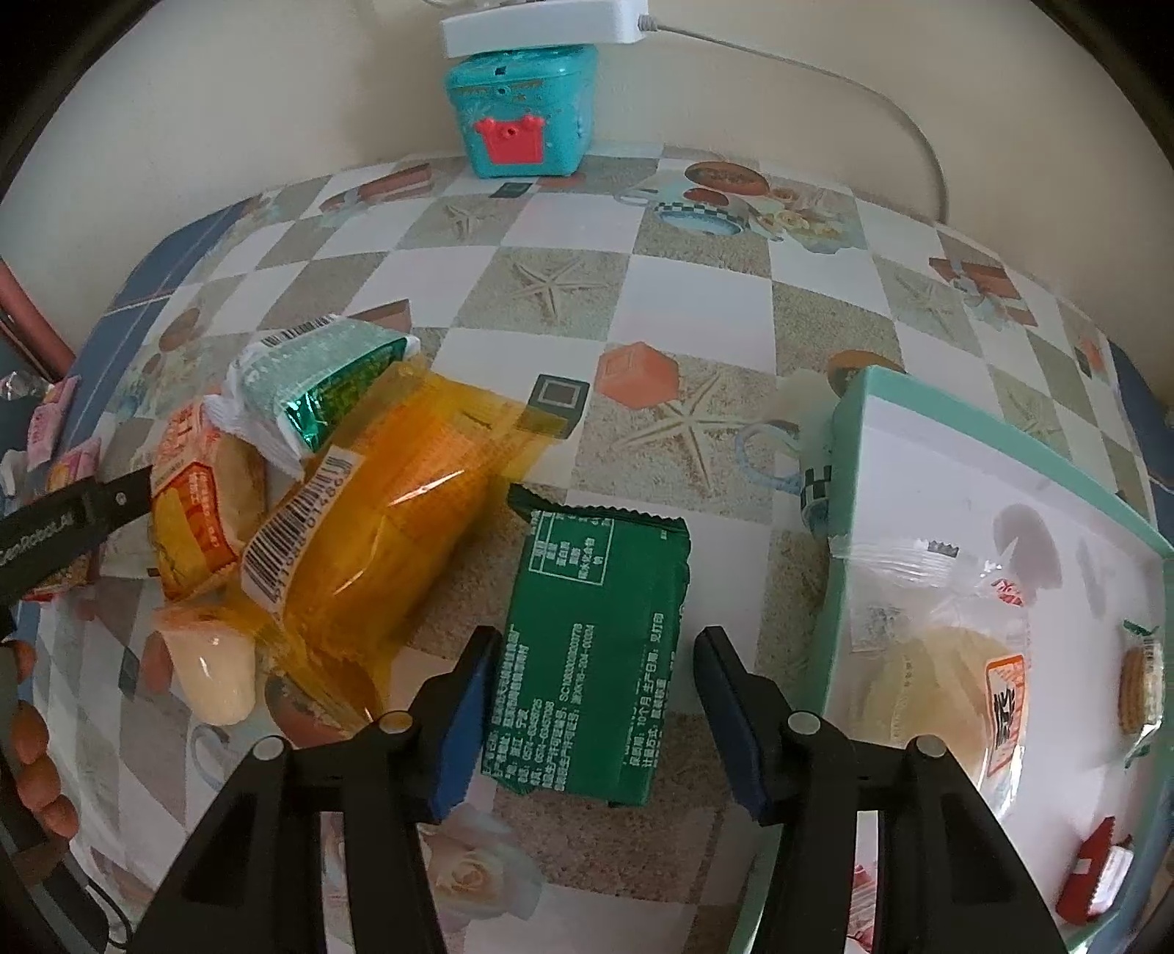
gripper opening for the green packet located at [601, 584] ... 4.0 centimeters
